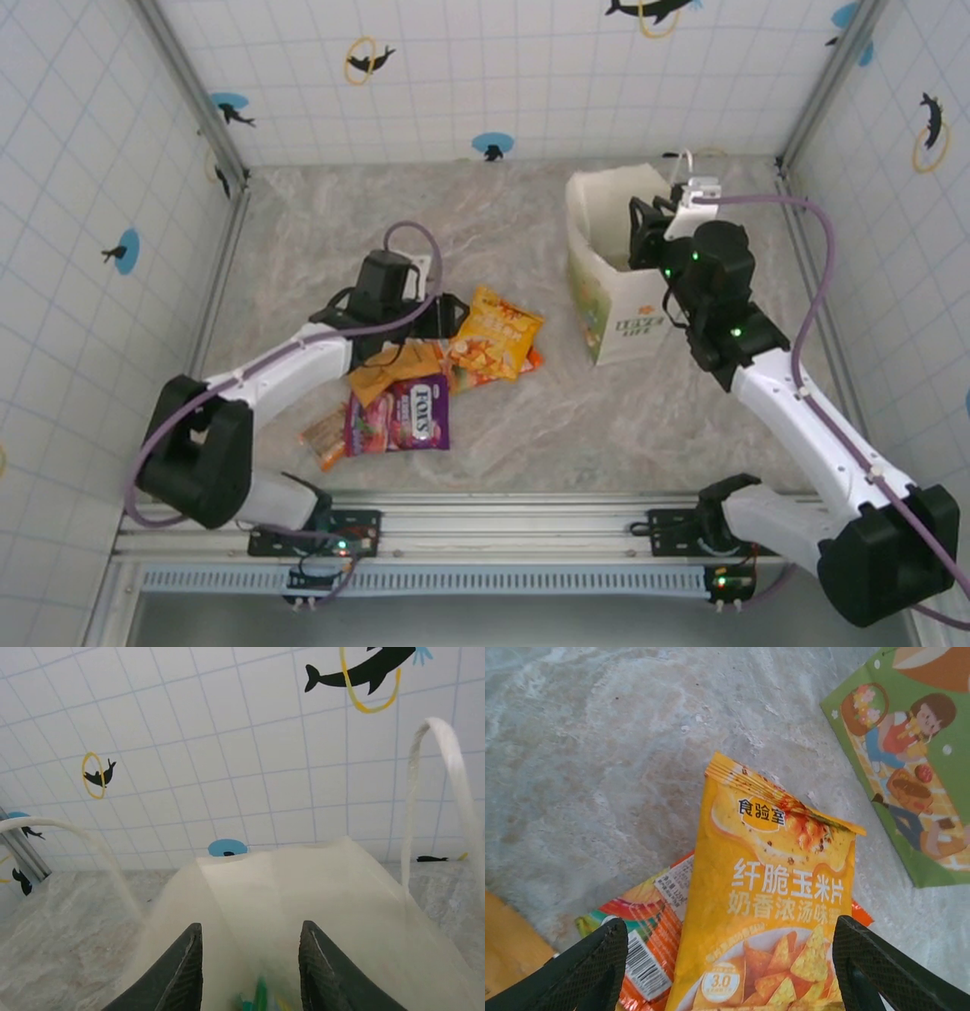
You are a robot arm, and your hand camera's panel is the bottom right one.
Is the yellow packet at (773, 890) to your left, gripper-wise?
Nope.
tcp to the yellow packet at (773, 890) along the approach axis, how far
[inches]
2.5 in.
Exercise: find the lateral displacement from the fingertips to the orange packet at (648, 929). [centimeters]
Left by 4.4 cm.
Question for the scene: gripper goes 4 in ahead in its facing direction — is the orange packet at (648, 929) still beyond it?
Nope.
